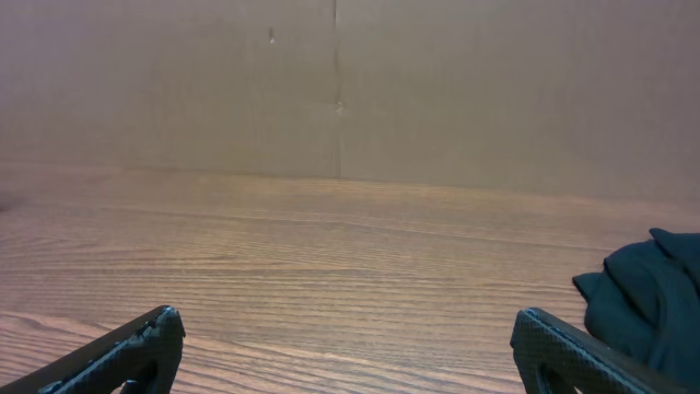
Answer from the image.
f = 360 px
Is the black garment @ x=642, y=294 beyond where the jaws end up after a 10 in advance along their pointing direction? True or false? False
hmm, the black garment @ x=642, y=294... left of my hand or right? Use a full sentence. The black garment @ x=642, y=294 lies to the gripper's right.
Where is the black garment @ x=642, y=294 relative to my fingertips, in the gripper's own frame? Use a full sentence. Move the gripper 10.9 in to the right, 6.0 in down and 7.6 in forward.
